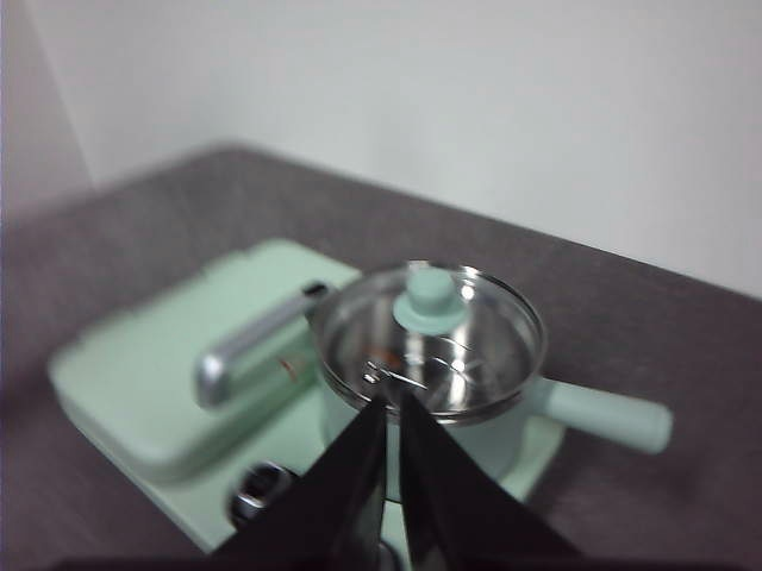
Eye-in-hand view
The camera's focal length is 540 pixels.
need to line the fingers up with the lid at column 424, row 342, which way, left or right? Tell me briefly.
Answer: My answer: right.
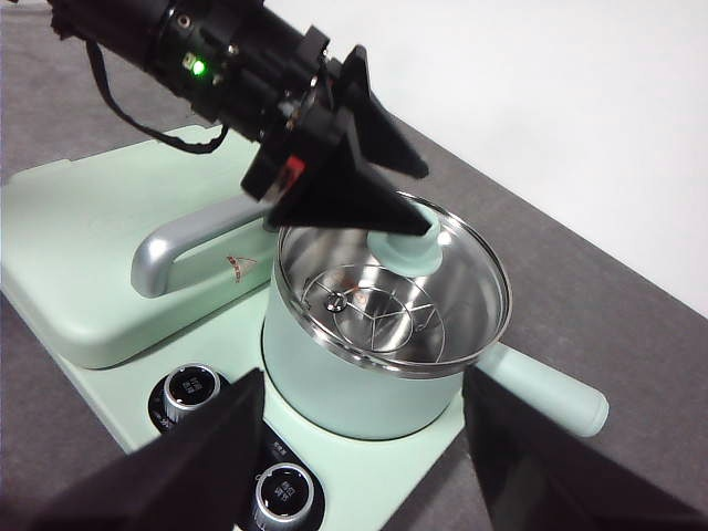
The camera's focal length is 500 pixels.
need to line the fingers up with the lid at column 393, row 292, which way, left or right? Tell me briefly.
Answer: My answer: right.
